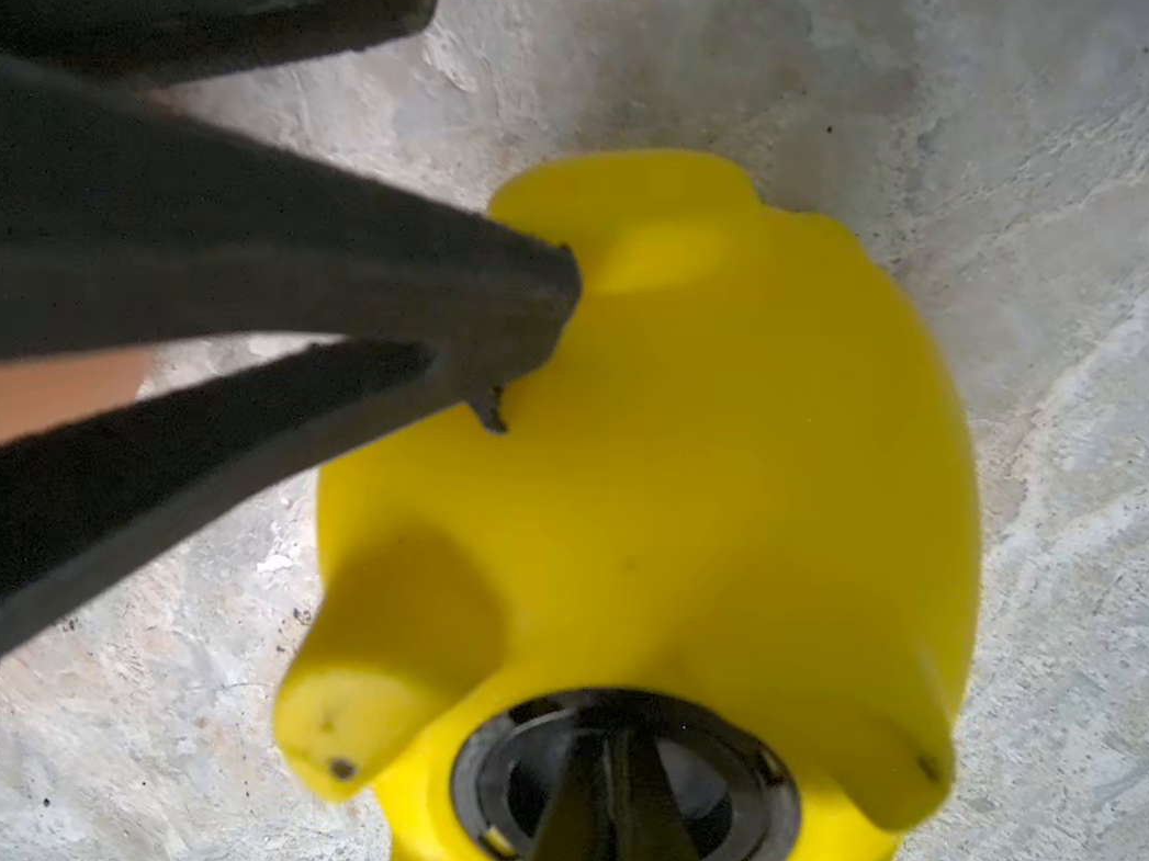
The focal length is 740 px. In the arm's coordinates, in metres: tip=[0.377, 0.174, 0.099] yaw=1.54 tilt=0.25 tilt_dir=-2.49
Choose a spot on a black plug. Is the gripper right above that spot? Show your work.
Black plug: at (747, 789)
Spot straight below the gripper: (659, 458)
Offset right in the image ≈ 0.019 m
Offset up in the image ≈ 0.002 m
Image right, in the arm's axes = (cos(yaw), sin(yaw)) = (cos(1.54), sin(1.54)) = (0.031, 1.000)
Image up, in the arm's axes = (-sin(yaw), cos(yaw)) = (-1.000, 0.031)
Move = offset right × image right + offset up × image up = 0.019 × (0.031, 1.000) + 0.002 × (-1.000, 0.031) = (-0.001, 0.019) m
Goal = tip + move = (0.377, 0.174) + (-0.001, 0.019) = (0.376, 0.193) m
Length of the move = √((-0.001)² + 0.019²) = 0.019 m
Lined up (within 0.02 m)? 0.019 < 0.02, so yes
